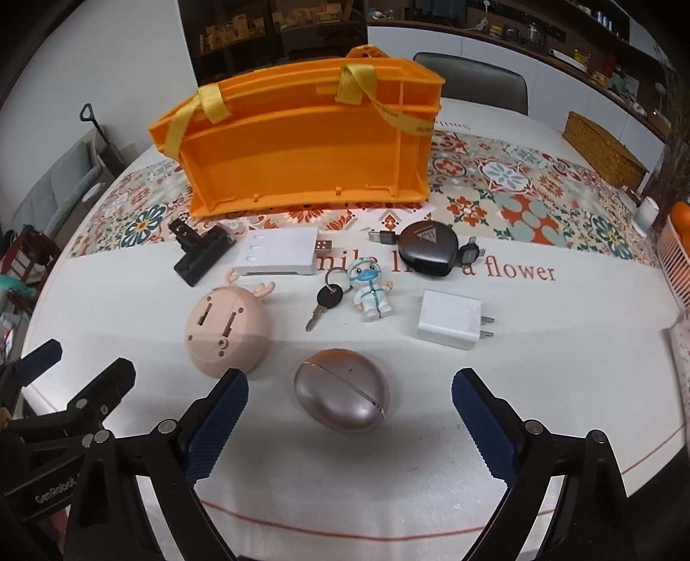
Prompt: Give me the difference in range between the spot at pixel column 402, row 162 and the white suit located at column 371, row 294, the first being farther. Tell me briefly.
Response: Just about 3.6cm.

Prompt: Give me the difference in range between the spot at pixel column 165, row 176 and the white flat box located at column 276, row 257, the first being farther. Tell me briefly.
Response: Just about 16.8cm.

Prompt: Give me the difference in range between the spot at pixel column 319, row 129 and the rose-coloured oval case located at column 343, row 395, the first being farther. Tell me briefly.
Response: Just about 5.4cm.

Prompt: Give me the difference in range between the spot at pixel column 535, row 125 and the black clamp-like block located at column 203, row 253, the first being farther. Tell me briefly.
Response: Just about 25.7cm.

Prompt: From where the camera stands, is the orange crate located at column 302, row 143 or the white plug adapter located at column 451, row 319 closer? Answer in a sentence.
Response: That's the white plug adapter.

